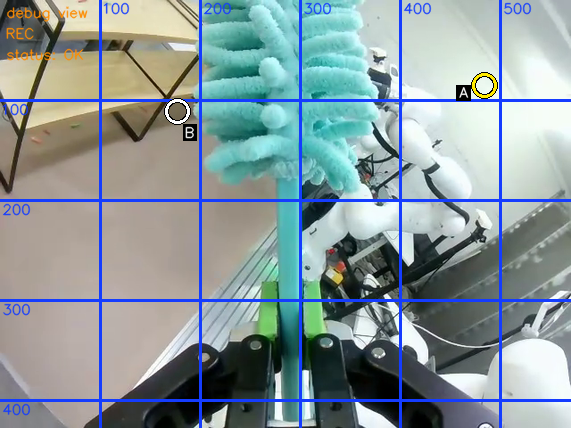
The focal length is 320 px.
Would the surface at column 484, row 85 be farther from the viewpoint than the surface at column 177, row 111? yep
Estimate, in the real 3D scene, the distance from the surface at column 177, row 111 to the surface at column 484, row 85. 129.8 inches
